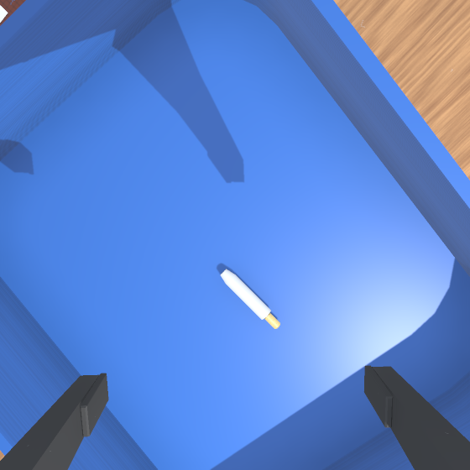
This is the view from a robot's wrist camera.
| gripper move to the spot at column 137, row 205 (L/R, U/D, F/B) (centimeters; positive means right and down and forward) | (-6.4, -5.3, 13.4) |
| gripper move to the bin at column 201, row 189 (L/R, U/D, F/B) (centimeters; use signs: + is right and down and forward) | (-2.1, -6.4, 13.0) |
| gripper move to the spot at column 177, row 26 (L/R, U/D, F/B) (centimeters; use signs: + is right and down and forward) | (-3.5, -16.5, 13.5) |
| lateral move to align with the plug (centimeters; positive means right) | 1.0 |
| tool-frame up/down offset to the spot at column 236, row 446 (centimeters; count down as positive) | 11.5 |
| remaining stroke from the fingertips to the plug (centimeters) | 11.5 |
